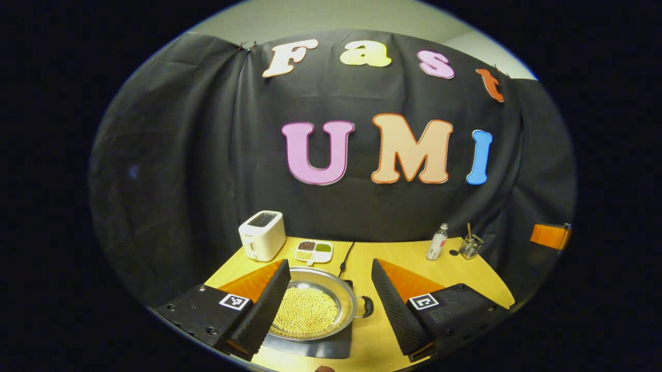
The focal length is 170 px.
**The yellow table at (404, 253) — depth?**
roughly 0.616m

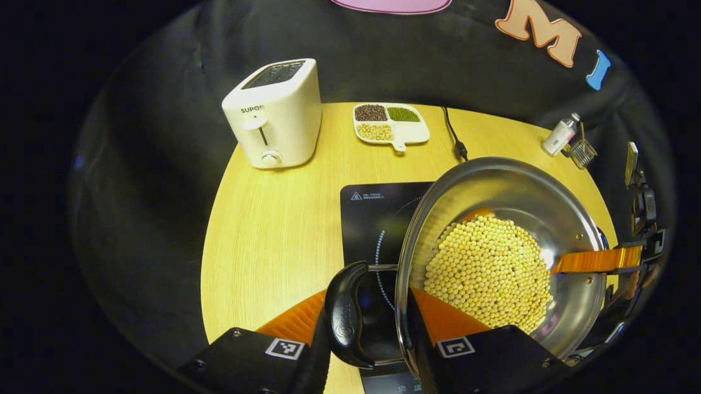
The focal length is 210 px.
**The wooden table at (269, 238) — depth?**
roughly 0.261m

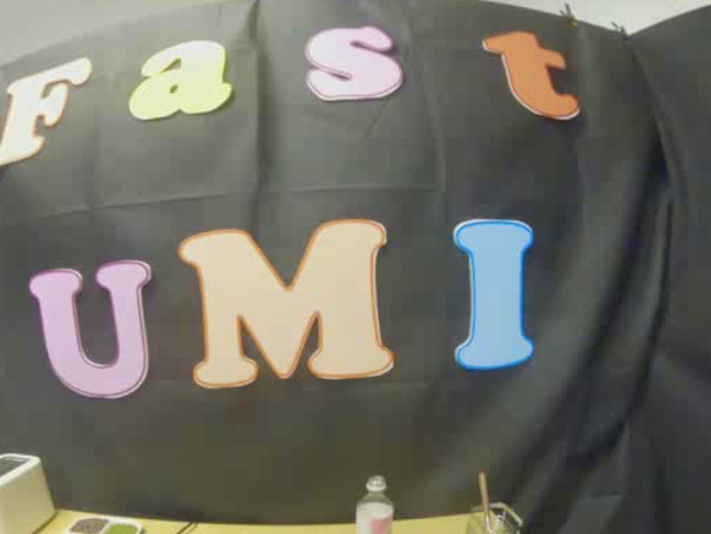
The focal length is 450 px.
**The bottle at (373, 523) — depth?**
roughly 0.575m

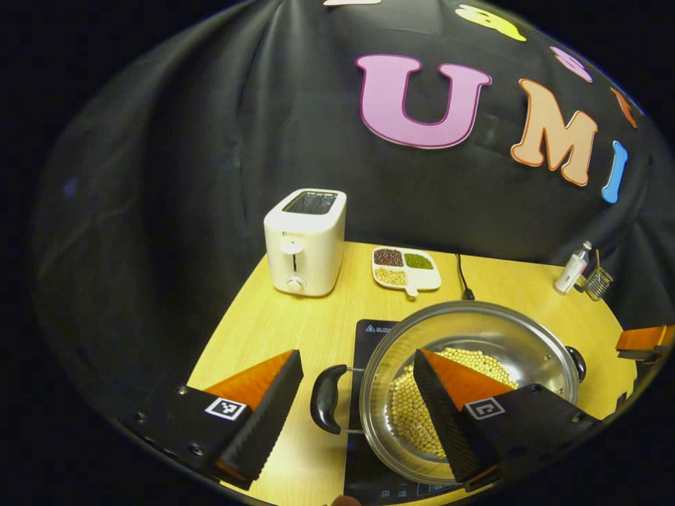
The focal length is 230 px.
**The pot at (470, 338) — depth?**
roughly 0.225m

